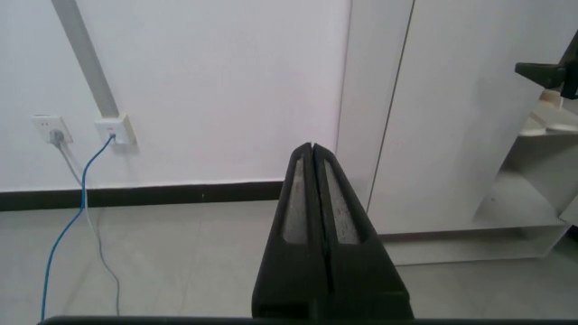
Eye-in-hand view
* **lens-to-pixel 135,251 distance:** 66.6 cm
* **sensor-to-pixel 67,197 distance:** 72.4 cm
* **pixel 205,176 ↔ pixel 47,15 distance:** 41.7 cm
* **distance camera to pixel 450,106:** 40.2 cm
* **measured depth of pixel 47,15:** 51.0 cm
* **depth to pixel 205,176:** 72.1 cm
